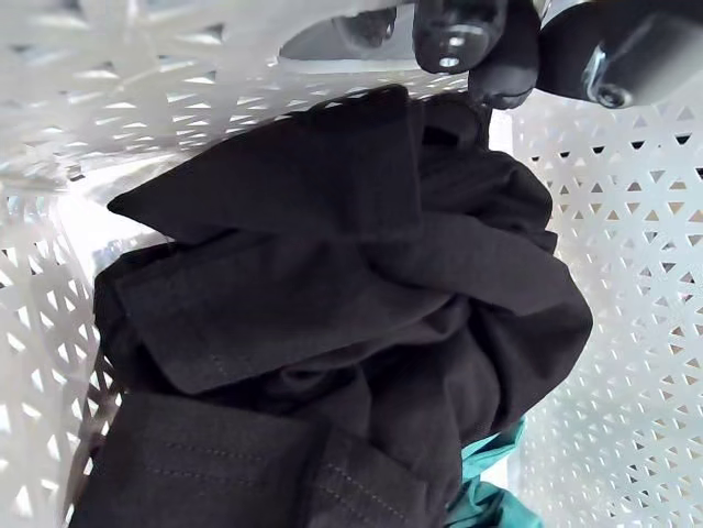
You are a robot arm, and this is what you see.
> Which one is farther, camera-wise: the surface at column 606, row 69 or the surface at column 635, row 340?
the surface at column 635, row 340
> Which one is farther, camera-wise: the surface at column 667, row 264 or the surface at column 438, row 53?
the surface at column 667, row 264
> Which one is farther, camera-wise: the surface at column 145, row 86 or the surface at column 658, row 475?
the surface at column 658, row 475
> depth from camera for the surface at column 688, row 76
4.7 centimetres
